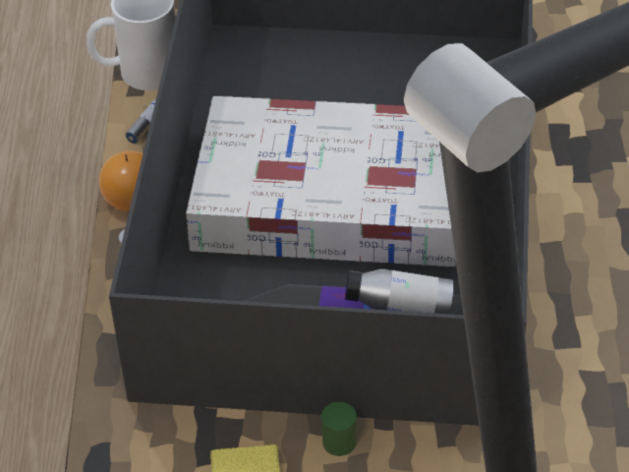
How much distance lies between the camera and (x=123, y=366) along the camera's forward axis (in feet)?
5.491

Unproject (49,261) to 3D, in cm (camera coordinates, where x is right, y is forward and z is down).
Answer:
(-42.6, 265.9, 4.0)

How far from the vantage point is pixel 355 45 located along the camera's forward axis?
207.9 centimetres

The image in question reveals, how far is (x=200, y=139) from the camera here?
1.973 meters

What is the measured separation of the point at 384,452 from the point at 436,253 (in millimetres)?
247

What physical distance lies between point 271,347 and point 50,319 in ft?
3.349

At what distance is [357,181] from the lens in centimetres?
182.8

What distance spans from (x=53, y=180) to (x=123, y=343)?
117.8 centimetres

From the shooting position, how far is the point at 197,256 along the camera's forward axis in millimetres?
1848

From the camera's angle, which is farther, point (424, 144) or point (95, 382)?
point (424, 144)

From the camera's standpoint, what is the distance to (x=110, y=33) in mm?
3028

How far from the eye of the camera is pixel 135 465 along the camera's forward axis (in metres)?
1.665

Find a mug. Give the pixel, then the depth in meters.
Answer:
(138, 39), 1.977 meters

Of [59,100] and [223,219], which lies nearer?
[223,219]

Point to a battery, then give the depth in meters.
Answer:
(141, 125), 1.971 meters

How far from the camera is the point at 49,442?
242.0 centimetres

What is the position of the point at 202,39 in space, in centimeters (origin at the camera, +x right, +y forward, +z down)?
(-13.8, 204.1, -24.2)

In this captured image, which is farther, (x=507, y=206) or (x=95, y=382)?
(x=95, y=382)

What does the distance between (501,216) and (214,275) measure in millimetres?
800
